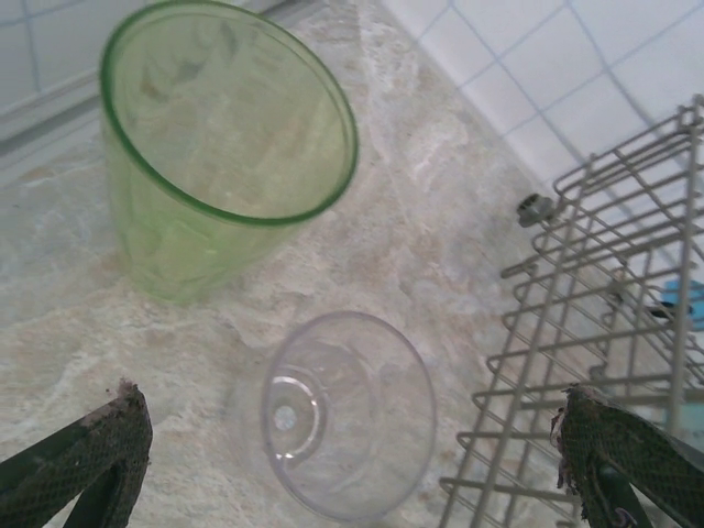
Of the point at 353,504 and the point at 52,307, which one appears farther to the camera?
the point at 52,307

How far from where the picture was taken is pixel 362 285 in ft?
1.021

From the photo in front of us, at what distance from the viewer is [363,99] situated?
1.236ft

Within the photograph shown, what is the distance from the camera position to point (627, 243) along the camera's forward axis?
1.634 feet

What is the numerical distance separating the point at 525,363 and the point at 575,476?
0.261 meters

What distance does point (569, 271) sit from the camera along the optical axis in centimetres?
41.8

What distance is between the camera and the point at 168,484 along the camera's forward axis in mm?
212

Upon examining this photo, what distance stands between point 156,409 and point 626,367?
0.450m

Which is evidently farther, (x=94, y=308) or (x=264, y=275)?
(x=264, y=275)

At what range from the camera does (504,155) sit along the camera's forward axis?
0.459 m

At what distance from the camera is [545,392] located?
368mm

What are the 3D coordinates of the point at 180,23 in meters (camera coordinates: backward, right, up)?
(-0.142, -0.056, 0.080)

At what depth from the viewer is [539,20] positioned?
1.323 feet

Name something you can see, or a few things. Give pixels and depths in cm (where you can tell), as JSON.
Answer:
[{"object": "light green cup", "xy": [221, 144], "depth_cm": 19.9}, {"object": "clear cup", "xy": [347, 413]}]

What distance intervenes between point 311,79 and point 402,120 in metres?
0.246

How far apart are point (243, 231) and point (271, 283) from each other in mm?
151

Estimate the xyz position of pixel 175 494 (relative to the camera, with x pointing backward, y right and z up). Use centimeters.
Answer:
(-21.2, -8.7, -11.3)

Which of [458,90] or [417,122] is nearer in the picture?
[417,122]
